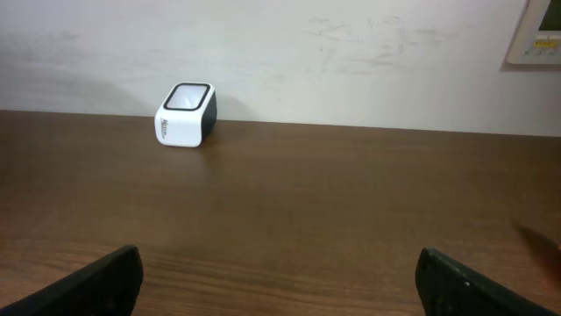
How far should the jaws open to grab the white barcode scanner at (186,114)?
a) 0.020 m
b) 0.036 m
c) 0.119 m
d) 0.065 m
c
How far from the camera would you say the white barcode scanner at (186,114) is?
a) 2.154 m
b) 1.050 m
c) 0.249 m
d) 0.512 m
d
